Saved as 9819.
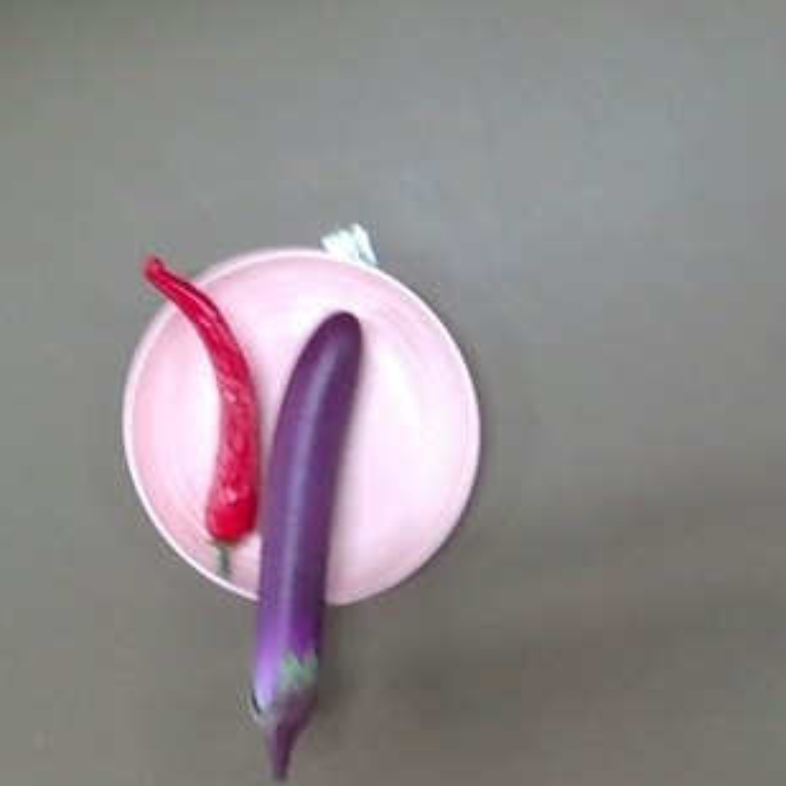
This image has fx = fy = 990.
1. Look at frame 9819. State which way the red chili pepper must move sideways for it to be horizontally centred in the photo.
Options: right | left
right
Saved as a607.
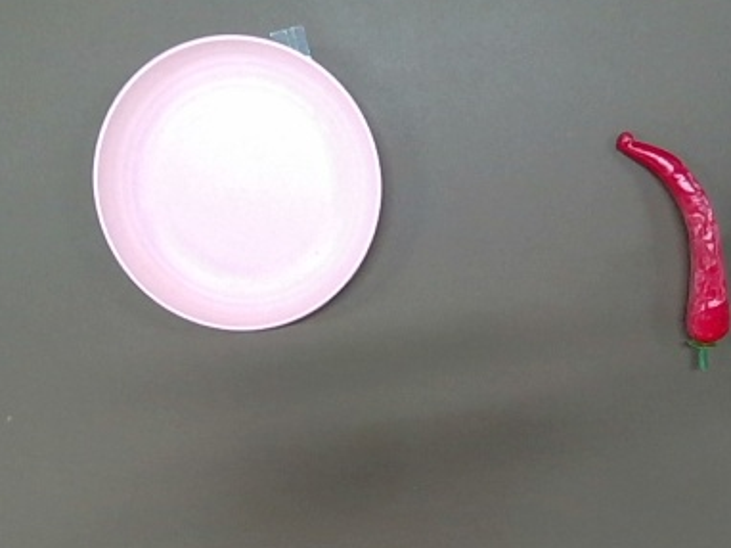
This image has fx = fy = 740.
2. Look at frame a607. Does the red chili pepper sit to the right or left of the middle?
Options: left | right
right
